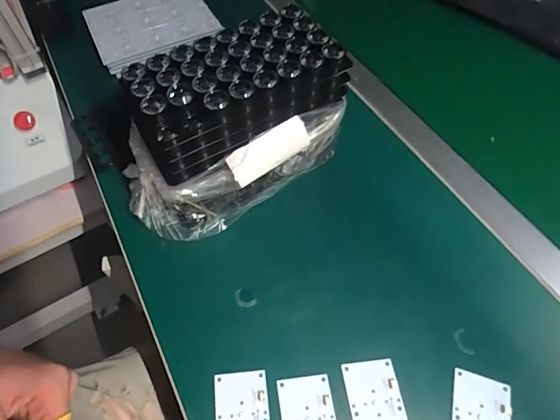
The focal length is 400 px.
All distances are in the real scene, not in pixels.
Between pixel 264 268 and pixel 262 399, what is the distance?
0.385 feet

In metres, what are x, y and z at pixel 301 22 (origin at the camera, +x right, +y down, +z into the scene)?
(0.020, -0.177, 0.369)

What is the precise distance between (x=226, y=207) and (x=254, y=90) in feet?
0.475

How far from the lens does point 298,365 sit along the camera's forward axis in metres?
0.370

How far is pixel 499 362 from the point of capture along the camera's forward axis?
0.376m

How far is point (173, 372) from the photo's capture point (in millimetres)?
362

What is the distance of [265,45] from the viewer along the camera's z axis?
35.6 centimetres

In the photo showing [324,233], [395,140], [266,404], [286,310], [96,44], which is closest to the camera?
[266,404]

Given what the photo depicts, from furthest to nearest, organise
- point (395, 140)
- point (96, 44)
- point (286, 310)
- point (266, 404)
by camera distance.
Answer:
point (96, 44), point (395, 140), point (286, 310), point (266, 404)

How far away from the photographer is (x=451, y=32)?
62.5cm

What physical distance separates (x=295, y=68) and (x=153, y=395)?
372 millimetres

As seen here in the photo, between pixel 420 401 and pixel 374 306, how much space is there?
0.272 feet

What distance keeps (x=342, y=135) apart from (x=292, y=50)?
5.79 inches

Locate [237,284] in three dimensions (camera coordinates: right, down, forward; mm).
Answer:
(-43, 73, 408)

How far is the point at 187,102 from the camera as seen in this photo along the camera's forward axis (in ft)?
1.078

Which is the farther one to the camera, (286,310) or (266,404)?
(286,310)

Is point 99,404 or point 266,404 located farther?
point 99,404

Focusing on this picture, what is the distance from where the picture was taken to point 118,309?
1010mm

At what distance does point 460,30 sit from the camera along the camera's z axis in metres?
0.622

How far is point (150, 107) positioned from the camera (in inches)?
12.64

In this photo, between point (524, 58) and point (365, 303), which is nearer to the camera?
point (365, 303)

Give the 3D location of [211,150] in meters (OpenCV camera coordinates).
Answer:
(-0.061, -0.053, 0.349)

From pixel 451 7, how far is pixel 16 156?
28.36 inches
